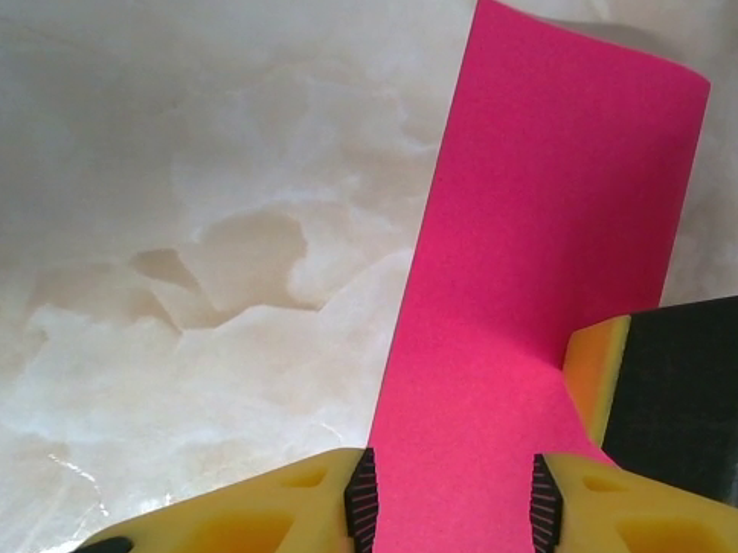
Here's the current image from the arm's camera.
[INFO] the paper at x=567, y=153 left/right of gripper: right
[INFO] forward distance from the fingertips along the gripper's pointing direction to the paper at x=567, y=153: 0.124 meters
